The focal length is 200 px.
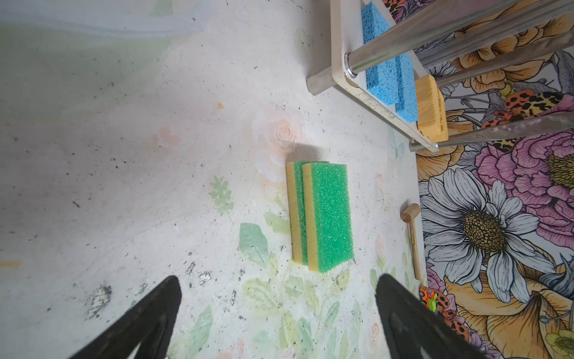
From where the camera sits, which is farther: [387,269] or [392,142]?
[392,142]

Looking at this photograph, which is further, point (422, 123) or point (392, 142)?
point (392, 142)

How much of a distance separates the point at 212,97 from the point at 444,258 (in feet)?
2.584

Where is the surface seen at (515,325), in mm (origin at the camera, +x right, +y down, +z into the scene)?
(604, 365, 518)

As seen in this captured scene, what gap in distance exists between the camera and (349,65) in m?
0.250

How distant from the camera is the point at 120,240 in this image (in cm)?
14.2

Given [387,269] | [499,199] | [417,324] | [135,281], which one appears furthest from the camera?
[499,199]

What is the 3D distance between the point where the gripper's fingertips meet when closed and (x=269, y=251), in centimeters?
13.6

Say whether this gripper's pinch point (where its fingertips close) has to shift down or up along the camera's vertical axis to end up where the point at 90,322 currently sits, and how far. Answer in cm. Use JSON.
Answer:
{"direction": "down", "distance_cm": 3.8}

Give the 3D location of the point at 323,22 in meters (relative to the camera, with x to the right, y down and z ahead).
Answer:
(0.075, -0.240, 0.345)

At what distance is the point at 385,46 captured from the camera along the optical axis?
8.55 inches

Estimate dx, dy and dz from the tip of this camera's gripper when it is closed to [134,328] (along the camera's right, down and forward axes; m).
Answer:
(-0.046, -0.005, -0.030)

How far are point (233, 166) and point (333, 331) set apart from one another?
0.860 feet

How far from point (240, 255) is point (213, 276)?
0.030 meters

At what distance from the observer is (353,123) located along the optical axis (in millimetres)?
383

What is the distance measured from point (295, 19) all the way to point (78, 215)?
1.067 ft

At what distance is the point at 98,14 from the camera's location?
146 mm

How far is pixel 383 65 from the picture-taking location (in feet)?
0.951

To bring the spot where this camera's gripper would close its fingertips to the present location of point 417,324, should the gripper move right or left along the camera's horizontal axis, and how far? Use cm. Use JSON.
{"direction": "right", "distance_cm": 5.0}

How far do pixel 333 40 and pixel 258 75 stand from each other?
10.7 centimetres

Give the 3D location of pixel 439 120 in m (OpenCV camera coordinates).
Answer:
(0.346, -0.106, 0.439)

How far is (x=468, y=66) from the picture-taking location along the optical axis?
611 mm

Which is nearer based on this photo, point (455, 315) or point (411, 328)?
point (411, 328)

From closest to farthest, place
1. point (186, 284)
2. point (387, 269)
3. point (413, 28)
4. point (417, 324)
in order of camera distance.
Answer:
1. point (417, 324)
2. point (186, 284)
3. point (413, 28)
4. point (387, 269)

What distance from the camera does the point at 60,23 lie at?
0.132 m

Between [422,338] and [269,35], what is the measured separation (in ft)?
0.967

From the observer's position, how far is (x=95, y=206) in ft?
0.443
